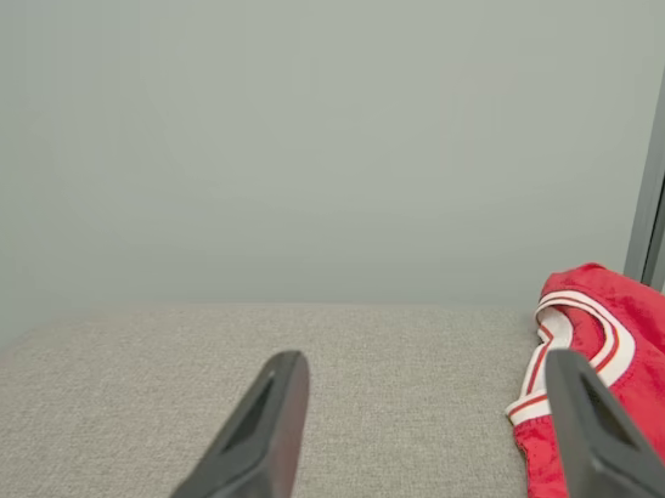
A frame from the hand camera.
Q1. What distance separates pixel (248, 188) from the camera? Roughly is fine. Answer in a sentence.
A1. The estimated depth of pixel (248, 188) from the camera is 30 inches.

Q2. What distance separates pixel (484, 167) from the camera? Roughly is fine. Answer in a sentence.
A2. The estimated depth of pixel (484, 167) from the camera is 29 inches.

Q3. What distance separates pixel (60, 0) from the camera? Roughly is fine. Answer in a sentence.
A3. The estimated depth of pixel (60, 0) from the camera is 28 inches.

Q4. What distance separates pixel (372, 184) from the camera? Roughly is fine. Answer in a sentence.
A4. The estimated depth of pixel (372, 184) from the camera is 30 inches.

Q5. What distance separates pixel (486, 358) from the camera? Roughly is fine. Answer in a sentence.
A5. The estimated depth of pixel (486, 358) from the camera is 16 inches.

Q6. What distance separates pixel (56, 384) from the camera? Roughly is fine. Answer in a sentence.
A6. The estimated depth of pixel (56, 384) from the camera is 16 inches.

